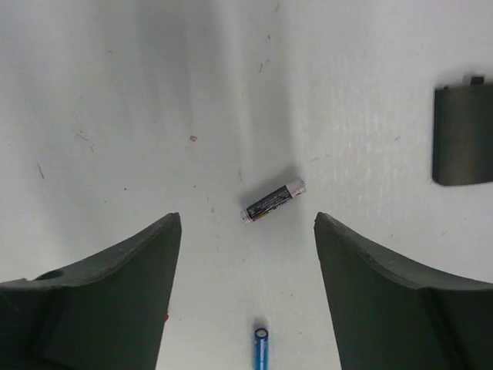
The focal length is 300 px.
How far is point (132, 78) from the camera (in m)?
0.174
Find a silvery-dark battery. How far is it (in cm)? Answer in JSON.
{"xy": [273, 200], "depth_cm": 18.7}
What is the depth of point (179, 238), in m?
0.152
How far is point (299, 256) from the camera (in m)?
0.199
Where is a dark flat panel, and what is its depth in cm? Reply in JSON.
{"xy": [462, 135], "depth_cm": 16.5}
